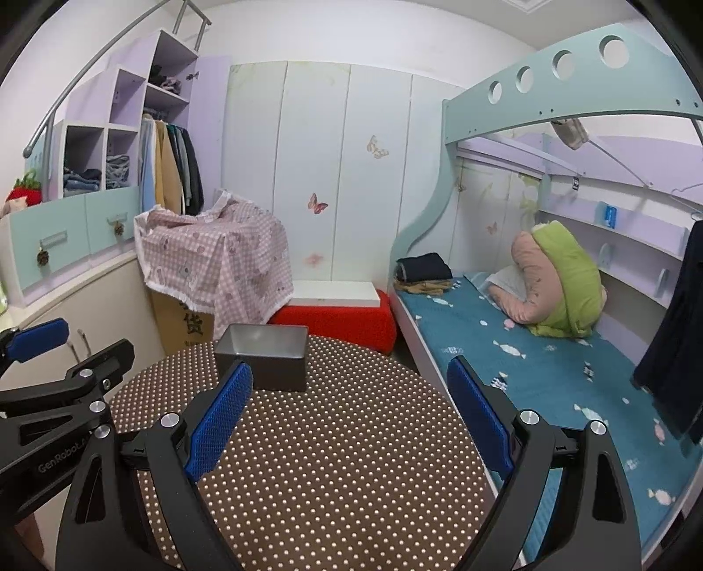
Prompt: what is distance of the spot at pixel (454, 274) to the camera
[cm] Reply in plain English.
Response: Looks like 187.1 cm.

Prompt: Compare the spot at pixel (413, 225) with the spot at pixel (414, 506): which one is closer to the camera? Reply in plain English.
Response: Pretty sure it's the spot at pixel (414, 506).

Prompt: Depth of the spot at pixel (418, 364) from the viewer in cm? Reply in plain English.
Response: 117.8 cm, roughly.

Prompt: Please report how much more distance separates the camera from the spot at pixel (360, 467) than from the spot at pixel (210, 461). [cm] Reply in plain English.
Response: That's about 21.5 cm.

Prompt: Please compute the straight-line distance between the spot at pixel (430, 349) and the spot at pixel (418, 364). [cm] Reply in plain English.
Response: Roughly 13.0 cm in a straight line.

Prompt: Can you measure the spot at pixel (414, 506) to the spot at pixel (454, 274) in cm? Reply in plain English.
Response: Straight line: 182.8 cm.

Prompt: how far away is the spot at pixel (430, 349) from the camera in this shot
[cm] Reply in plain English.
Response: Maybe 108.7 cm.

